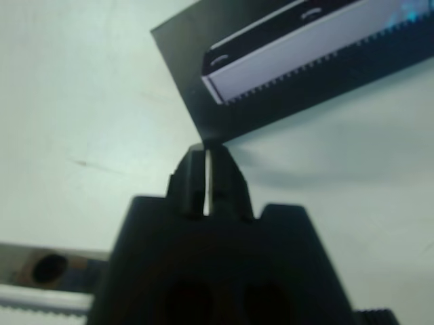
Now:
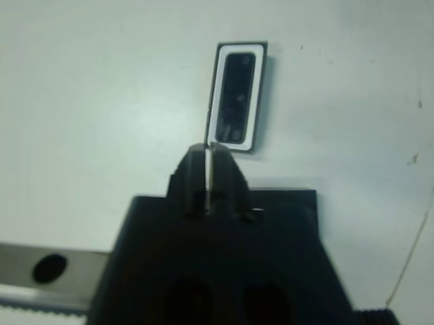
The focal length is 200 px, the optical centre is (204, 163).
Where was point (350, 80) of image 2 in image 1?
out of view
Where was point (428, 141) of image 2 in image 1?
out of view
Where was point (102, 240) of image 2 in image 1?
[15, 111]
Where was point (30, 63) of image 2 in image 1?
out of view
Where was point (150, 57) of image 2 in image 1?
out of view
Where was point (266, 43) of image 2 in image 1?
out of view
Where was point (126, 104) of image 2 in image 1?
out of view
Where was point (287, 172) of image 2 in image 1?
out of view
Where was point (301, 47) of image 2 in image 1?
out of view
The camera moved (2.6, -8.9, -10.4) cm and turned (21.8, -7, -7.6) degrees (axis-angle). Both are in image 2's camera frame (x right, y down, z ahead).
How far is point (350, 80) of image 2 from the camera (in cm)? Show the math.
Same point in image 1: out of view, so can't triangulate
Depth by eye ≈ 18.5 cm
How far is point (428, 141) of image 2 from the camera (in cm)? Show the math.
Same point in image 1: out of view, so can't triangulate
Depth by eye ≈ 16.5 cm
